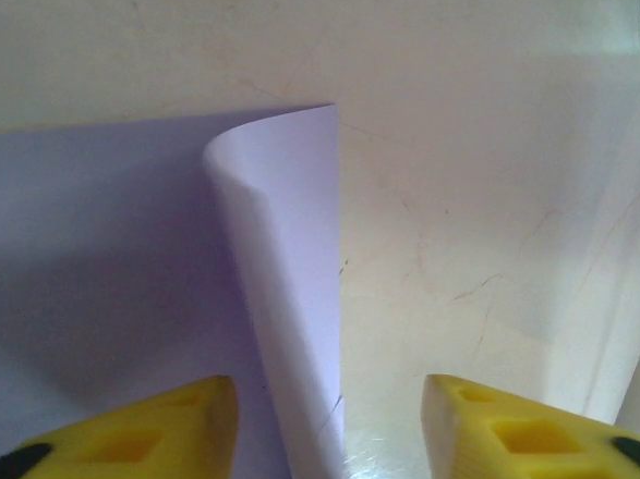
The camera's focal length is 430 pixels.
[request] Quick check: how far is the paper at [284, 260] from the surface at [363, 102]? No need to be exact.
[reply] 5 cm
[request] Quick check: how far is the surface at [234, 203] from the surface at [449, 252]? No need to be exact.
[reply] 10 cm
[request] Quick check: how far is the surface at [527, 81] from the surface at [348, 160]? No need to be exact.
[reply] 10 cm
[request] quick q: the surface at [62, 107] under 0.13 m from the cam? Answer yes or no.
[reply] yes
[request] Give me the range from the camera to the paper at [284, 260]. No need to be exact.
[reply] 12 cm
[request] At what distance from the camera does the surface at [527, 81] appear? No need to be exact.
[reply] 18 cm
